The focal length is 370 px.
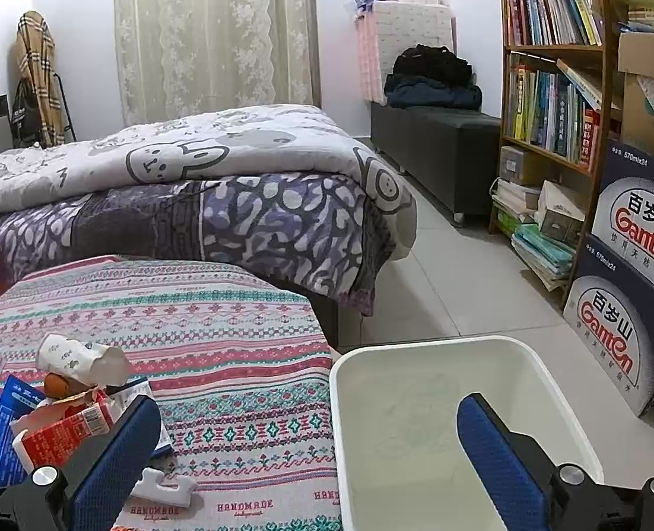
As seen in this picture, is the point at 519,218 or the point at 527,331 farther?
the point at 519,218

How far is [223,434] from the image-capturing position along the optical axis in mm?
266

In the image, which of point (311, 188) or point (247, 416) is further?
point (311, 188)

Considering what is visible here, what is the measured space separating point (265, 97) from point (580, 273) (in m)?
2.254

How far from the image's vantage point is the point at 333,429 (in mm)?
273

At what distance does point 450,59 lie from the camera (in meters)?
1.667

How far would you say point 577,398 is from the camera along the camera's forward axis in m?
0.575

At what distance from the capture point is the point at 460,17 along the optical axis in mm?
1622

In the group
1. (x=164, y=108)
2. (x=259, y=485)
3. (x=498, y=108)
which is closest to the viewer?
(x=259, y=485)

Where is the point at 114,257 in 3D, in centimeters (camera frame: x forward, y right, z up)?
(55.6, -36.4, 2.0)

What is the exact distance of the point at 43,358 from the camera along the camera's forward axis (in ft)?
0.839

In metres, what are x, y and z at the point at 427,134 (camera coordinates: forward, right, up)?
(1.361, 0.402, 0.528)

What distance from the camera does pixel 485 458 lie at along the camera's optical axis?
8.3 cm

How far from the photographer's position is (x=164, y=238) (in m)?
0.568

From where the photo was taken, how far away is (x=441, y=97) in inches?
63.81

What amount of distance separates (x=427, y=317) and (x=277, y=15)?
228.5 cm

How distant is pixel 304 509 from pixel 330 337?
0.527 m

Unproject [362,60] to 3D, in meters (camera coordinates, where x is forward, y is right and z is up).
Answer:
(2.146, 0.243, 1.365)

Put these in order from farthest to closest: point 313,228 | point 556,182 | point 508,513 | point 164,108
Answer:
point 164,108, point 556,182, point 313,228, point 508,513

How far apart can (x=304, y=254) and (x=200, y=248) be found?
6.81 inches

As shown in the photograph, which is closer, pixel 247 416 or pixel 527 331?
pixel 247 416

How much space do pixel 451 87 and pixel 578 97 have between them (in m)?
1.079

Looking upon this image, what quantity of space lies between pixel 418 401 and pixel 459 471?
15.4 cm
